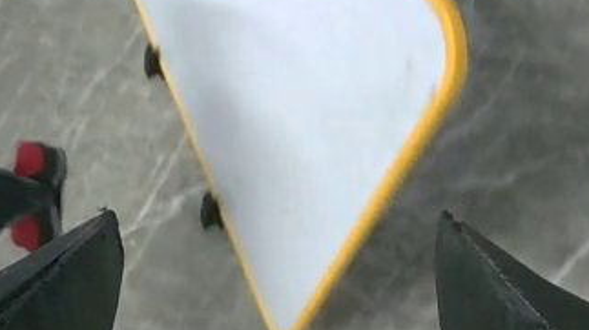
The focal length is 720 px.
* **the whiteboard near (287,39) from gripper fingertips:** 0.23 m.
